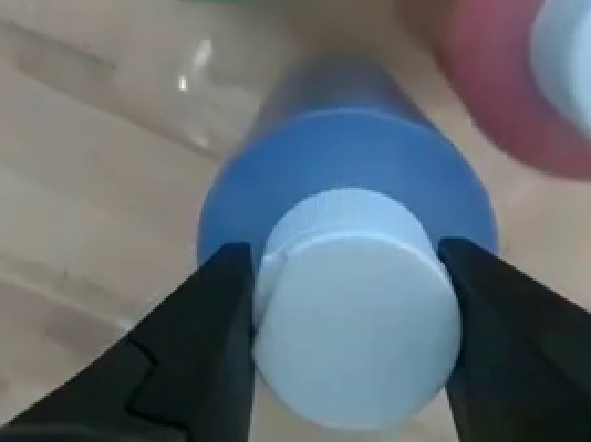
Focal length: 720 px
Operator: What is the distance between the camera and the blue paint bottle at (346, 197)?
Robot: 10.8 cm.
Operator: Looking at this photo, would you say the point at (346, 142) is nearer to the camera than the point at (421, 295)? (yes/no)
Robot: No.
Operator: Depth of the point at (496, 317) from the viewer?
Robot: 8.6 cm.
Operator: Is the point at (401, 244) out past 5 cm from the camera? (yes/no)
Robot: Yes.
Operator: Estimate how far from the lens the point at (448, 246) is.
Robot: 10.9 cm.
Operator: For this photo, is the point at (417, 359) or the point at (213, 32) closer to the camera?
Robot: The point at (417, 359).
